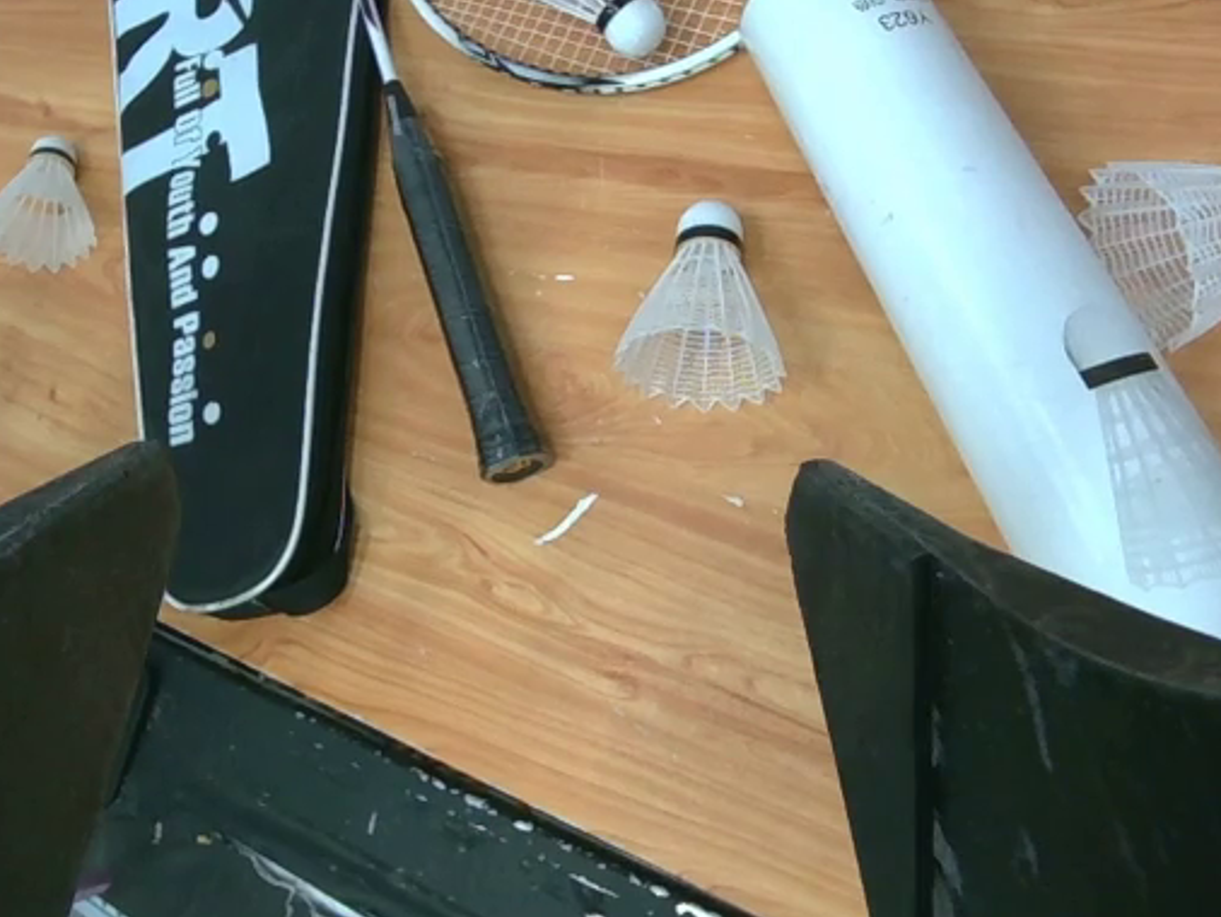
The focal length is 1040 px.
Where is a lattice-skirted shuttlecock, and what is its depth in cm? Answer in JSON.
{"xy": [696, 353], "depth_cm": 38.5}
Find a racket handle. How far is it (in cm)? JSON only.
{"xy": [503, 425], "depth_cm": 42.6}
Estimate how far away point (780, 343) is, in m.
0.406
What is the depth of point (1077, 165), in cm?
37.2
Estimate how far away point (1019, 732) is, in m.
0.078
